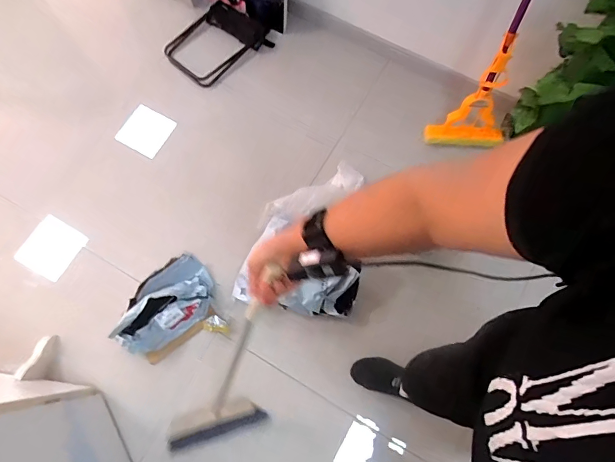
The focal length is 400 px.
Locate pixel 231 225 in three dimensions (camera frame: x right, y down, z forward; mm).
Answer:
(-278, -19, 1474)

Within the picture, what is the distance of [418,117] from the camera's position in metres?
1.68

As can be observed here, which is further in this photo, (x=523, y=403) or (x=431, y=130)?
(x=431, y=130)

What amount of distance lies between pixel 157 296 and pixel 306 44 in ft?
3.77

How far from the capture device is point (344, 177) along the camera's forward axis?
1.43 m

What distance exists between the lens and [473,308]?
3.781 ft

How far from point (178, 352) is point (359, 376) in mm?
573

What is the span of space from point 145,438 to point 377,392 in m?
0.70

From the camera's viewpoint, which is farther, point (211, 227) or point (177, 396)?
point (211, 227)

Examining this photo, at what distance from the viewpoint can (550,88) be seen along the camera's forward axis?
114.9 centimetres

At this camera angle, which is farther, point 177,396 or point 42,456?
point 177,396

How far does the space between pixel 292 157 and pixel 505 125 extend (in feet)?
2.65

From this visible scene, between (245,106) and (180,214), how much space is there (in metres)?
0.54

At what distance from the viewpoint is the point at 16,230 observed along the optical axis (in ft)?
4.93

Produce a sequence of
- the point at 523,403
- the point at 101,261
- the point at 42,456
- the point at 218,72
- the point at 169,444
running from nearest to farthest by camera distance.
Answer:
the point at 523,403
the point at 42,456
the point at 169,444
the point at 101,261
the point at 218,72

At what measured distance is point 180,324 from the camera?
1.27 metres

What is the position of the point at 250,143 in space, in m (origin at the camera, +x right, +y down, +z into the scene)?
(-0.233, -0.359, 1.665)

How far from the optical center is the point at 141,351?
125.0cm

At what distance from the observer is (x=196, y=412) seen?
3.914ft

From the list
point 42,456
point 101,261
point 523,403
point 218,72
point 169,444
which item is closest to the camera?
point 523,403

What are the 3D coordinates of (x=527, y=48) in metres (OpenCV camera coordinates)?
(0.628, -0.521, 1.154)

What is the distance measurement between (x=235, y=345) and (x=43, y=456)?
21.48 inches

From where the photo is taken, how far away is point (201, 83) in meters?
1.63
